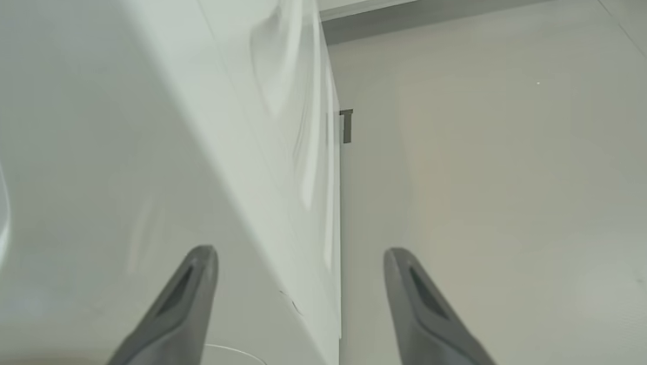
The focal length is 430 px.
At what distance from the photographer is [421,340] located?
0.279 ft

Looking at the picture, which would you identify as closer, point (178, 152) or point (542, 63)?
point (178, 152)

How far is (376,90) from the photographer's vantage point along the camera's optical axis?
0.68 meters

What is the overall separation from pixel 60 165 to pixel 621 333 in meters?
0.44

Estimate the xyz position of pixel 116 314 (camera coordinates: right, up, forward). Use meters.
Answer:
(-0.138, -0.088, 0.267)

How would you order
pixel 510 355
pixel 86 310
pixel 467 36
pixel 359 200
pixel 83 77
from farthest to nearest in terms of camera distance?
1. pixel 467 36
2. pixel 359 200
3. pixel 510 355
4. pixel 86 310
5. pixel 83 77

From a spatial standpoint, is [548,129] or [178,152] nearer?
[178,152]

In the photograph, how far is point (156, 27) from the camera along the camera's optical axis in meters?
0.14

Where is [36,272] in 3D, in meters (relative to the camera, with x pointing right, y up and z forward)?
(-0.166, -0.051, 0.229)

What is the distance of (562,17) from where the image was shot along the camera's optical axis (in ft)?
2.31

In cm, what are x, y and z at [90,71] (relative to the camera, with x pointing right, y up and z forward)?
(-7.8, 3.7, 14.0)

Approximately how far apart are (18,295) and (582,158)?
56.0cm

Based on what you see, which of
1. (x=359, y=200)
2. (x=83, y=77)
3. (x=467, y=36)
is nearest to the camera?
(x=83, y=77)

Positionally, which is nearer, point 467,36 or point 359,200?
point 359,200

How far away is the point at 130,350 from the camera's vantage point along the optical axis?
0.07 meters

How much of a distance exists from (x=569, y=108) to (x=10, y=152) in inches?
23.59

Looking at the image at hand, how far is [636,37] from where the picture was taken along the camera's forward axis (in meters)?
0.64

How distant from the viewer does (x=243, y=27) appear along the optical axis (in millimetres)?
229

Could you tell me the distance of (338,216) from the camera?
0.48 m

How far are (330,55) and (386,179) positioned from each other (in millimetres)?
311

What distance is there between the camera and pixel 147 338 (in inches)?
3.04

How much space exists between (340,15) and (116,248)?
0.59 m

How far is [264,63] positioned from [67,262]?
162 millimetres
